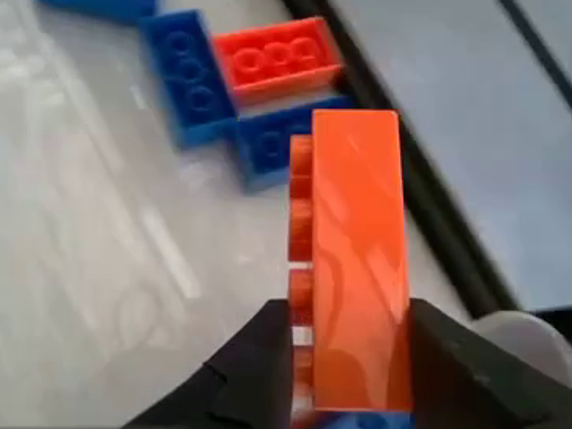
- What depth would a depth sensor at the camera report for the spot at 78,126, in centimetres? Return JSON.
- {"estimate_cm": 25.9}
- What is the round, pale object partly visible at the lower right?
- Possibly a white cup
- Is the spot at 464,7 farther from the camera than the spot at 301,179, or is it the other way around? Return JSON.
- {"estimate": "spot at 464,7"}
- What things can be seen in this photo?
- Orange and blue toy bricks, dark gripper fingers, a pale surface with a dark strip, and a white rounded object are in view.
- Of the orange block at 353,279 and the spot at 189,8, which is a longer way from the camera? Return JSON.
- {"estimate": "spot at 189,8"}
- depth from camera for the spot at 330,46
(in centimetres) Return JSON.
- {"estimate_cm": 28.7}
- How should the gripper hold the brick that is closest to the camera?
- Firmly, by its opposite sides
